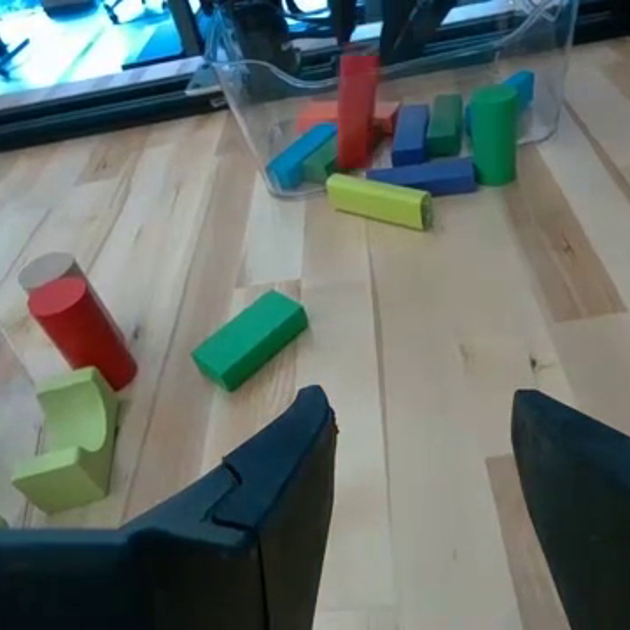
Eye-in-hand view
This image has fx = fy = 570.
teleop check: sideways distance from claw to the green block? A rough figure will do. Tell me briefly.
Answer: Estimate: 8 cm to the left.
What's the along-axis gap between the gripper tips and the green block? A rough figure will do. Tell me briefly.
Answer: 19 cm ahead.
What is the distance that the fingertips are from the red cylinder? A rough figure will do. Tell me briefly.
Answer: About 23 cm.
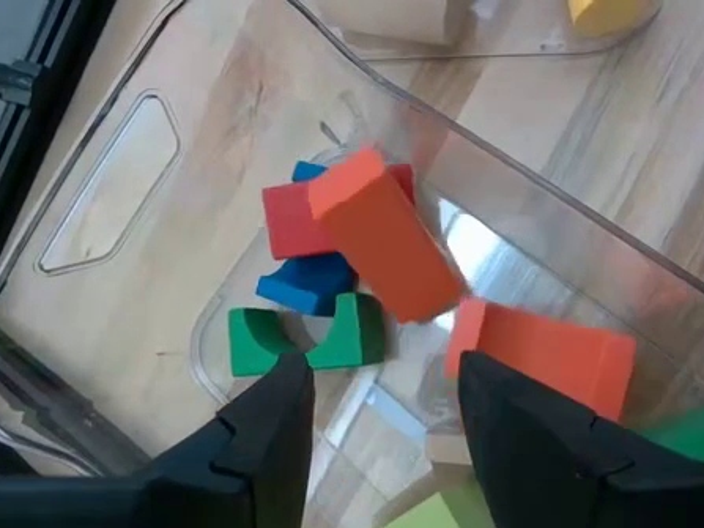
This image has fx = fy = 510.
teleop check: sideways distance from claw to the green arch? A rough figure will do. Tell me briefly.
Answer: Estimate: 1 cm to the left.
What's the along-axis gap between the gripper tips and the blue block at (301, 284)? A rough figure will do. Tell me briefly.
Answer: 11 cm ahead.
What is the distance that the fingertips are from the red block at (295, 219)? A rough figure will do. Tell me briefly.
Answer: About 11 cm.
